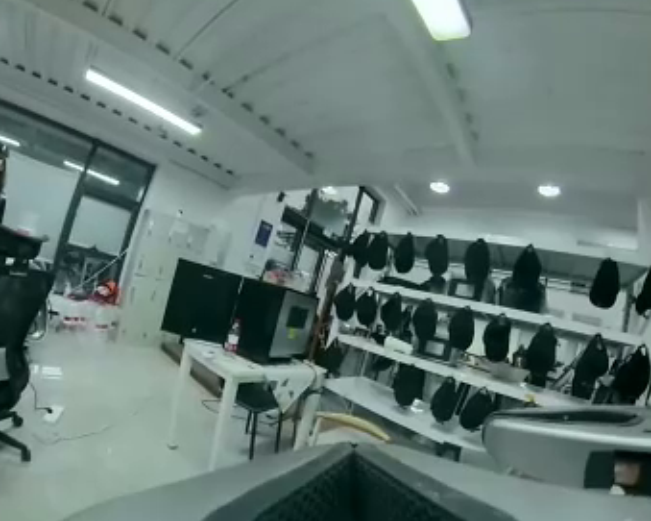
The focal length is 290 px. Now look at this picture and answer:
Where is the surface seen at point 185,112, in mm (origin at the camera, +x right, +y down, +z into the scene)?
(-1591, -1714, 3067)

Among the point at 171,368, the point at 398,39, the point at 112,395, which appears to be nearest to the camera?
the point at 398,39

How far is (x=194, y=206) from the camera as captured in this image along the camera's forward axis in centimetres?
437.6

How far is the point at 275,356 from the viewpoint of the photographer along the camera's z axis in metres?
1.616

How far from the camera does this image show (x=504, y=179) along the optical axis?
2.253 metres

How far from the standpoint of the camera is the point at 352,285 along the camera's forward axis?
2.064 meters

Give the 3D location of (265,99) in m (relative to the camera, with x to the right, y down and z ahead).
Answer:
(-0.558, -1.508, 2.580)

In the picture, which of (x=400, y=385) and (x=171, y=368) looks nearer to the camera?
(x=400, y=385)

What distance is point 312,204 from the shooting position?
654.2 centimetres

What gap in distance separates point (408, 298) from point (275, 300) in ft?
2.918

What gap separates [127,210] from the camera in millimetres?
3868

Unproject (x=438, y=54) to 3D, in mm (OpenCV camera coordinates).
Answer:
(663, -1289, 1561)

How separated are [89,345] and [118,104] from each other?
2.886 m

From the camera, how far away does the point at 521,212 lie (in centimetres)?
641.6

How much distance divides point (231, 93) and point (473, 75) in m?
2.085

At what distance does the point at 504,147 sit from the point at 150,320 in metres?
4.419

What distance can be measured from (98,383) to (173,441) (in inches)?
42.40

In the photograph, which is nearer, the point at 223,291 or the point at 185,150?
the point at 223,291

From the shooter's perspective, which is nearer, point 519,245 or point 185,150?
point 519,245

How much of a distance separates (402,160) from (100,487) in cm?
340.2

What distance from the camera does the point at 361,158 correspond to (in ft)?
10.439

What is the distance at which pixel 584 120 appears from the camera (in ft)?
4.961

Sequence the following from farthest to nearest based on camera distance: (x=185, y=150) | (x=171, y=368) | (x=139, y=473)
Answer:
1. (x=185, y=150)
2. (x=171, y=368)
3. (x=139, y=473)
